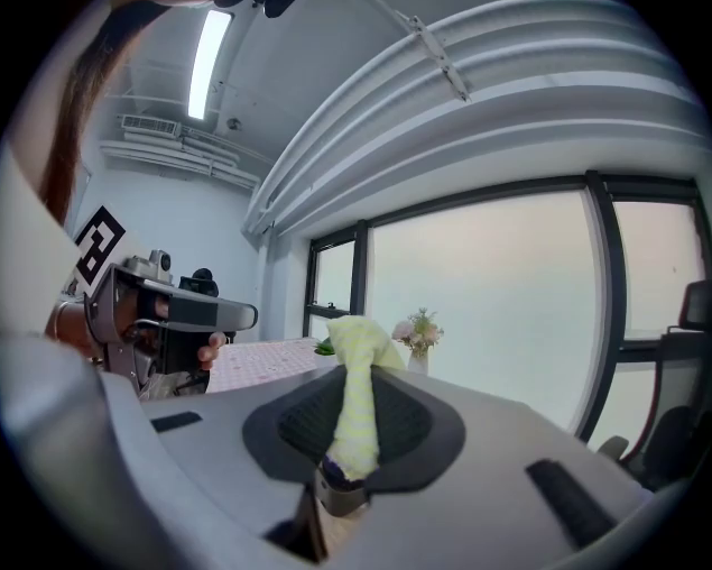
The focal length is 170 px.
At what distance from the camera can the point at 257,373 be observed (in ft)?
2.061

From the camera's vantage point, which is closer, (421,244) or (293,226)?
(421,244)

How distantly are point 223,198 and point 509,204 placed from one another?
11.304 feet

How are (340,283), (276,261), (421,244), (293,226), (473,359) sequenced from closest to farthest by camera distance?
1. (473,359)
2. (421,244)
3. (340,283)
4. (293,226)
5. (276,261)

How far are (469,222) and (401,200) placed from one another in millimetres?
481

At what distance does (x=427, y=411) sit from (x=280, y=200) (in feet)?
6.293

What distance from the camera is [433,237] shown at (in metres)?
1.095

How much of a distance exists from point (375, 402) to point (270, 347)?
3.532 ft

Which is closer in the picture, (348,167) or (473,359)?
(473,359)

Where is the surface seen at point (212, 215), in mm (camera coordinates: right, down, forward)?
(-2201, -1047, 2031)

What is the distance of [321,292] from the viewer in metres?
2.075

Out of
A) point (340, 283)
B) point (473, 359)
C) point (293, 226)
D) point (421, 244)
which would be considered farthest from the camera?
point (293, 226)

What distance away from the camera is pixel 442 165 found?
0.715 meters

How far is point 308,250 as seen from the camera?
2.196 meters

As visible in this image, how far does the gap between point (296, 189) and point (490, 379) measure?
1.997 m

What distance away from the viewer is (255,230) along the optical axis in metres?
2.382

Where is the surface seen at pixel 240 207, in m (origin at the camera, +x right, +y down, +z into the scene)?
(-1.901, -1.273, 2.322)

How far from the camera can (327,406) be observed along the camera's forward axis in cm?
8.4

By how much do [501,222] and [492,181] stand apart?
0.812ft

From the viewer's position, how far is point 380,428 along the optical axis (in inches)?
3.44

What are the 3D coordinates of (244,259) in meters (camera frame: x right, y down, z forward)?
(-1.768, -0.398, 2.406)

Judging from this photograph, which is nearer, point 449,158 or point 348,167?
point 449,158

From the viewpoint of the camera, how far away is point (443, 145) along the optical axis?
2.332 ft
